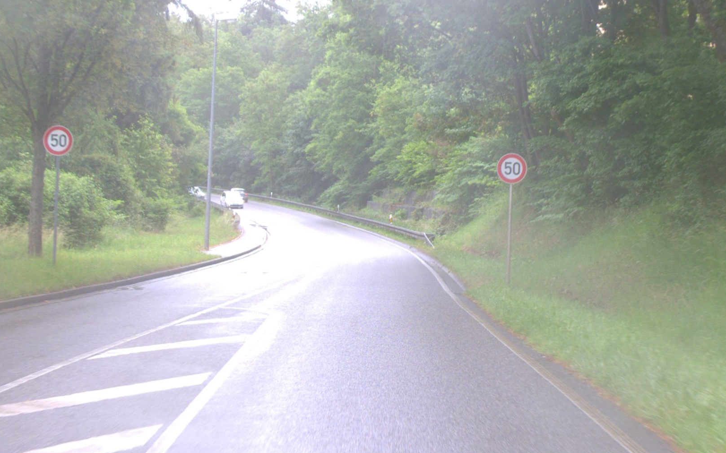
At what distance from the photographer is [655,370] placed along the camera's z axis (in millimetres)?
12685

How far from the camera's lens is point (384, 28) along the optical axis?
56292mm

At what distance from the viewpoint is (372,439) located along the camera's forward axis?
10198mm

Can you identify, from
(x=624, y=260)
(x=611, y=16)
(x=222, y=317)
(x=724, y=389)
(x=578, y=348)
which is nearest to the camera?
(x=724, y=389)

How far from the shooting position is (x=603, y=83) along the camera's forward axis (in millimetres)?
43210

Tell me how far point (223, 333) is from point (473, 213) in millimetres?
54519

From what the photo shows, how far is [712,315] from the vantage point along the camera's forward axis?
22967 mm

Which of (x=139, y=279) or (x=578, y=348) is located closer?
(x=578, y=348)

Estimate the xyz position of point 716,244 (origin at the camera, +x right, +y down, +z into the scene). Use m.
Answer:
(6.37, 0.32, 27.60)

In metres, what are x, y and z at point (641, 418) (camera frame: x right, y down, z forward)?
(2.07, 1.42, 11.40)

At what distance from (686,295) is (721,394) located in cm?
1613

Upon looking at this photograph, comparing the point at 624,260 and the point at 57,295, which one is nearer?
the point at 57,295

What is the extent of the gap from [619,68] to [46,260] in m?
18.1

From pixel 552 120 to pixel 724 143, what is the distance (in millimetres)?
24562

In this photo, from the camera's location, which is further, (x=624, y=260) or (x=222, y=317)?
(x=624, y=260)

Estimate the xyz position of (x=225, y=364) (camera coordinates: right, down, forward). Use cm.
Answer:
(-135, 134, 1507)

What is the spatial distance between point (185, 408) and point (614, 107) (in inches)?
1260

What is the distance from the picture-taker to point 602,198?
48126 mm

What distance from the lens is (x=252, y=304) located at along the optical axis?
25.9m

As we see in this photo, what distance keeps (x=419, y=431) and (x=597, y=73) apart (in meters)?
33.8

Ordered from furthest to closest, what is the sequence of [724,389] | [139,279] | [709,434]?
[139,279] > [724,389] > [709,434]

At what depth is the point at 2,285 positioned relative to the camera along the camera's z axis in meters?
24.7

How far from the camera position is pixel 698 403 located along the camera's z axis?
35.6 ft
